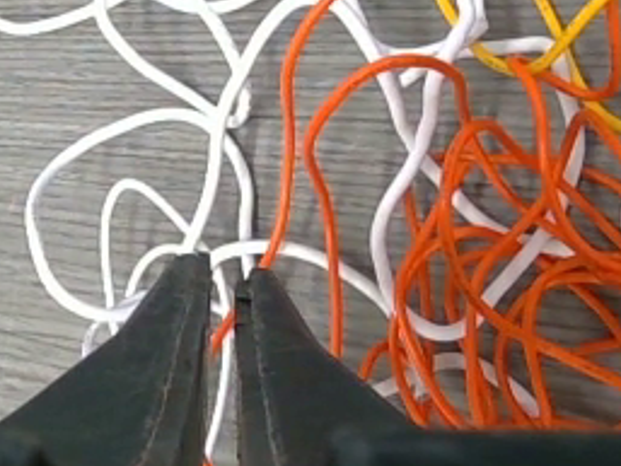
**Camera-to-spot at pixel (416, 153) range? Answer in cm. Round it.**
17 cm

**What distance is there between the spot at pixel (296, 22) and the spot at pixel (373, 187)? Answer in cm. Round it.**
4 cm

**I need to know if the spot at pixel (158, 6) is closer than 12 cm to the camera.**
no

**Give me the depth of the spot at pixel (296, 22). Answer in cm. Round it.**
19 cm

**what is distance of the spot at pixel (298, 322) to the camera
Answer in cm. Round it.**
12 cm

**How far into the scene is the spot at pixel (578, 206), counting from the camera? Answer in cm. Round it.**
17 cm

